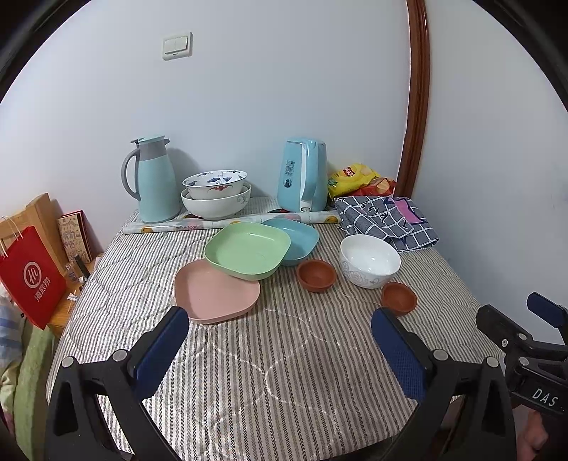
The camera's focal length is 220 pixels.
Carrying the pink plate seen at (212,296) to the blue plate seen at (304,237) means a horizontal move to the right in the frame.
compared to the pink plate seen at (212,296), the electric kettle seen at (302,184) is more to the right in this shot.
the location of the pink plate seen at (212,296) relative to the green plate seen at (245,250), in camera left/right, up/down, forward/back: 0.050 m to the left, 0.079 m down and 0.060 m back
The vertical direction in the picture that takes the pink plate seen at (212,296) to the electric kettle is up.
